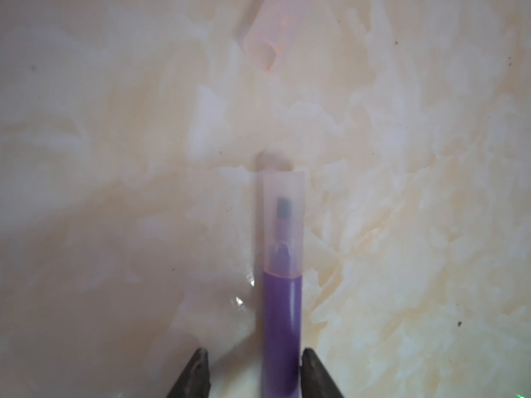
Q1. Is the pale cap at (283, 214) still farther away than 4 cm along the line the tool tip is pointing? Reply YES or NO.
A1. NO

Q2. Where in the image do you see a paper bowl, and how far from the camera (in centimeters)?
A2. I don't see the paper bowl anywhere in the frame.

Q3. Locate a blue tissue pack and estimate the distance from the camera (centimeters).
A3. I can't find the blue tissue pack in this picture.

